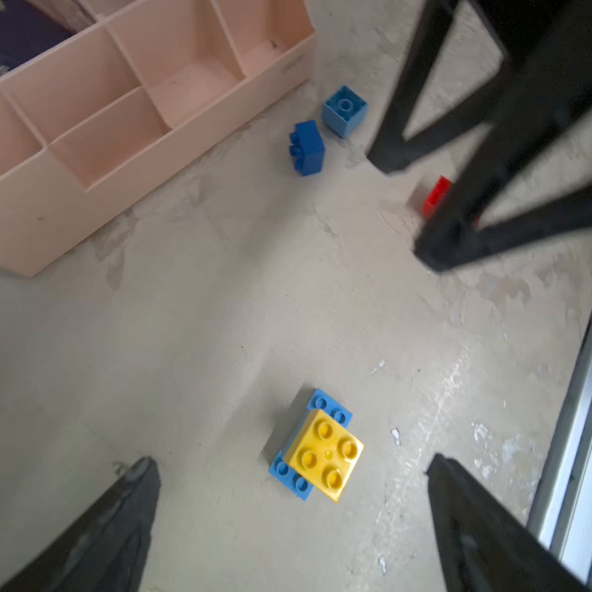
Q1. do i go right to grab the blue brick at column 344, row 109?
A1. yep

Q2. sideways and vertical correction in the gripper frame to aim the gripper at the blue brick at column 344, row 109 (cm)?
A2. You'd move 4.1 cm right and 8.7 cm up.

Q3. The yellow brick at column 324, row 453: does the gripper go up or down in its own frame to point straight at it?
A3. The gripper should go down.

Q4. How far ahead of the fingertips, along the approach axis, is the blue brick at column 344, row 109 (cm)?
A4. 28.8 cm along the approach axis.

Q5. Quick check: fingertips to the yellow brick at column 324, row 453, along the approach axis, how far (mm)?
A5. Roughly 57 mm.

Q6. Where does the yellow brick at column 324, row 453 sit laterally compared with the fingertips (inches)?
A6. My estimate is 0.5 in right.

